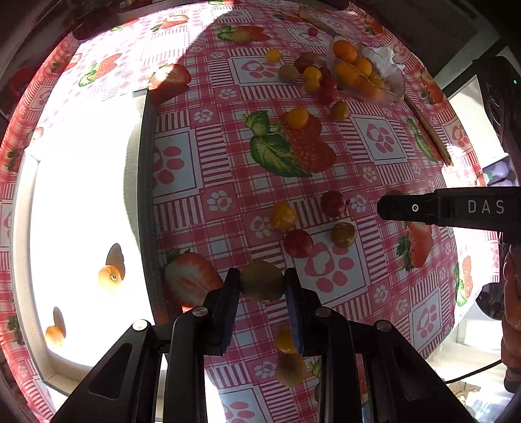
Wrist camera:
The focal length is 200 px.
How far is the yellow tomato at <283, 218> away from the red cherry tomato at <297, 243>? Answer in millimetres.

22

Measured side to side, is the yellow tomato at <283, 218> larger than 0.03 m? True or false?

False

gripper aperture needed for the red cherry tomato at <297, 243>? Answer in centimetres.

2.4

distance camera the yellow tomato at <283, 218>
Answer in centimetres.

14.9

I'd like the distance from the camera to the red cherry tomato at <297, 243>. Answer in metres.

0.148

